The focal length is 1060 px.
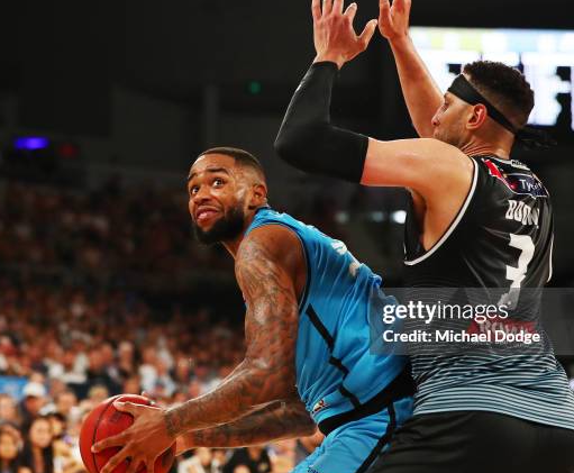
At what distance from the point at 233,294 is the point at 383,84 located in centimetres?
427

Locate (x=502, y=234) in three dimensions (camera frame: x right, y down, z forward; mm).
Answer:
(584, -6, 2864)

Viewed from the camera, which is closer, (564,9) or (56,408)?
(56,408)

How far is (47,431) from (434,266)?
5369 millimetres

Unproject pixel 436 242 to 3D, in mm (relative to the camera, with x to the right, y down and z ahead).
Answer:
(398, 15, 2823)

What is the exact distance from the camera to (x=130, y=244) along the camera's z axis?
17697mm

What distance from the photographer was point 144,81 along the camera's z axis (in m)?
19.6

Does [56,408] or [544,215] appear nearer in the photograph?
[544,215]

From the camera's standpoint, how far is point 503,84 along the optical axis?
3.05 meters

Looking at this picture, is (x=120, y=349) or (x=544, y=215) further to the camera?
(x=120, y=349)

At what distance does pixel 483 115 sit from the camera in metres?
3.05

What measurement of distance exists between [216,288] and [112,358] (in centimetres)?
559

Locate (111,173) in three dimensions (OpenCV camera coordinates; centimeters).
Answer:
(-321, -115, 1953)

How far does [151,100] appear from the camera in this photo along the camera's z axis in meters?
20.6

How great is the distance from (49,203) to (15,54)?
4.04 metres

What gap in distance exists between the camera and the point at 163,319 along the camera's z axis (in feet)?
53.8

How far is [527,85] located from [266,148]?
15227mm

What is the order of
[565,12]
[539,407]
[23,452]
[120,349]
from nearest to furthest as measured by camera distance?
[539,407] < [23,452] < [120,349] < [565,12]

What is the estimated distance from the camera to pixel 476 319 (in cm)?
290

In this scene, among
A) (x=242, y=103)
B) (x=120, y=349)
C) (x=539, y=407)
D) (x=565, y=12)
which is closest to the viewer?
(x=539, y=407)

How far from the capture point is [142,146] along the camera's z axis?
20857 millimetres

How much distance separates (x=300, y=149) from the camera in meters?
2.76

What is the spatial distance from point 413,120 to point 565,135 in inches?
440
